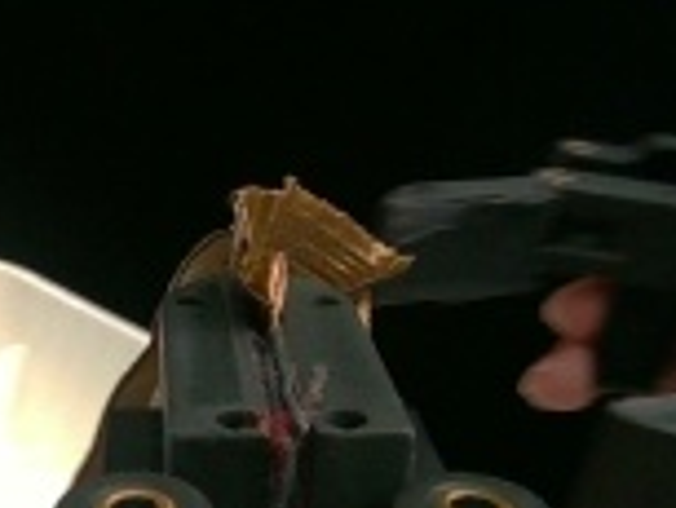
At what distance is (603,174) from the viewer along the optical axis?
9.03 inches

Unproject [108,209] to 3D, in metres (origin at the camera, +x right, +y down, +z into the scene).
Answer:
(-0.303, -0.059, 1.236)

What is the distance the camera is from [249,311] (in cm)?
10.2

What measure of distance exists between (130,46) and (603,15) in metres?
0.54

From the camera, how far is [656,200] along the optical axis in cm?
21.7

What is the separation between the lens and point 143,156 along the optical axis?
120.7 centimetres

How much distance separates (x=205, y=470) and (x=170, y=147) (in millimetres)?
1143

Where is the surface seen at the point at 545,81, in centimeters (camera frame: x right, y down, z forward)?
(20.6, -17.6, 106.5)

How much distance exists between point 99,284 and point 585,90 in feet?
2.08

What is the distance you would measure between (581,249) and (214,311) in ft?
0.43

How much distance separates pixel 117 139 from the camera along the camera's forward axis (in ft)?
3.99

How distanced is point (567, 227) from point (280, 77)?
0.96 meters

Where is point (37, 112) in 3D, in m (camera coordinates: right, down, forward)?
(-0.400, -0.190, 1.245)

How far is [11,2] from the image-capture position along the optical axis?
122.5 cm

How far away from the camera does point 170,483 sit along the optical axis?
0.236 feet

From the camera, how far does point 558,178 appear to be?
0.22 m

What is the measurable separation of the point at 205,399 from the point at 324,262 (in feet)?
0.13

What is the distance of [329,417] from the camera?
0.08 m
